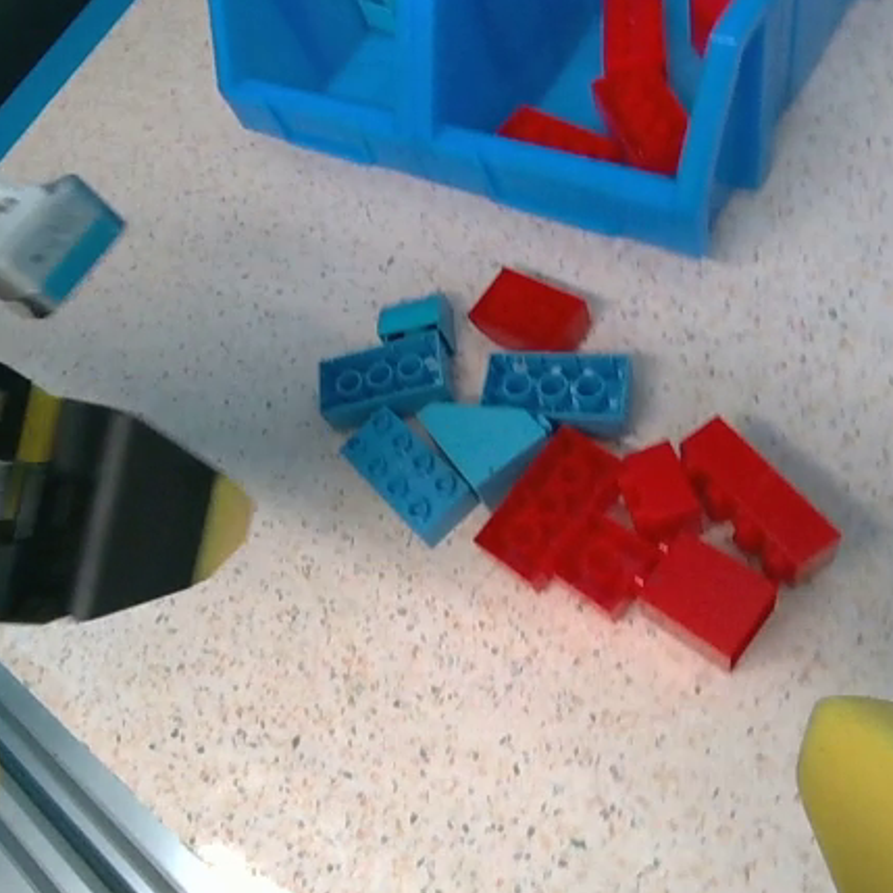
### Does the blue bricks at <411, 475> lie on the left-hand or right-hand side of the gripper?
Right

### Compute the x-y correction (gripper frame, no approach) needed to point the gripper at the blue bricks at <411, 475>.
1.1 centimetres right, then 10.7 centimetres down

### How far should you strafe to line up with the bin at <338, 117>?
2.7 centimetres left

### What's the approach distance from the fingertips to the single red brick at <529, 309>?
30.2 centimetres

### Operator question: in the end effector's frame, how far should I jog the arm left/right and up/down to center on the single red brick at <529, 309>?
6.6 centimetres right, then 4.3 centimetres down

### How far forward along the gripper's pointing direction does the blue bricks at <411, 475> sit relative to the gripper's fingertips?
25.6 centimetres

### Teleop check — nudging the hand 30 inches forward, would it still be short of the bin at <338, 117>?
No

